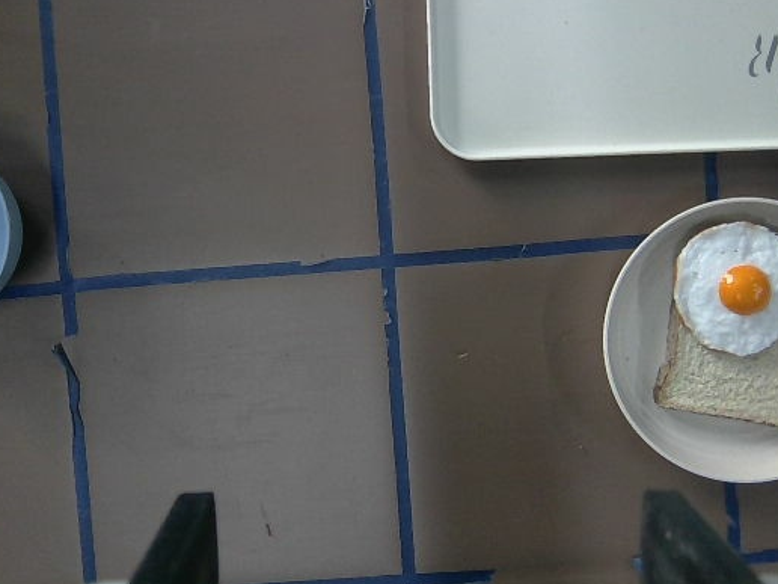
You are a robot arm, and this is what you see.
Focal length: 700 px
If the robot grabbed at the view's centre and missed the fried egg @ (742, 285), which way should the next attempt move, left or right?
right
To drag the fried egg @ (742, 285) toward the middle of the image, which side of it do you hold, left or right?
left
